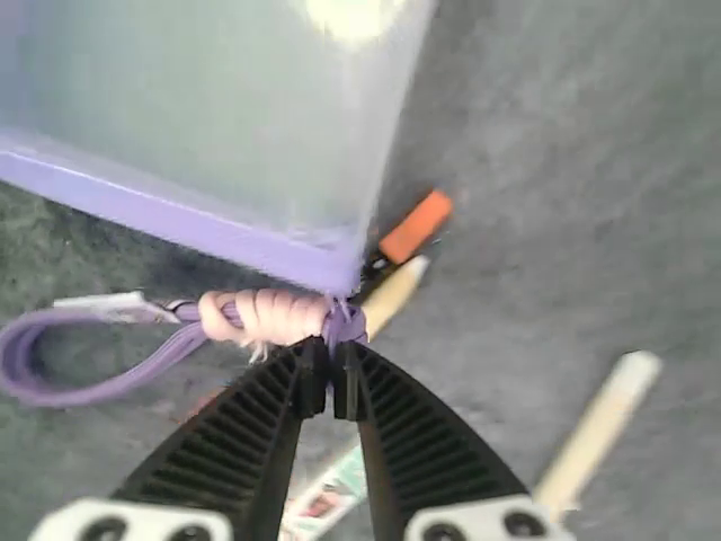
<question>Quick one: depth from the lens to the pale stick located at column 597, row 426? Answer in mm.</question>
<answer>198</answer>
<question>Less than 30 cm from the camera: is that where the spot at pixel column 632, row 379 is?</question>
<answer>Yes.</answer>
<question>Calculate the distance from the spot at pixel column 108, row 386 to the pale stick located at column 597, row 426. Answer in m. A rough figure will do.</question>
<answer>0.19</answer>
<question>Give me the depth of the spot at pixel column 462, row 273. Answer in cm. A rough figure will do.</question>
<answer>19</answer>
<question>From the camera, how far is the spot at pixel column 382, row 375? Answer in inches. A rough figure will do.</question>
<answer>5</answer>
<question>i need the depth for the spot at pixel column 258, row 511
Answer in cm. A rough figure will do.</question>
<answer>8</answer>
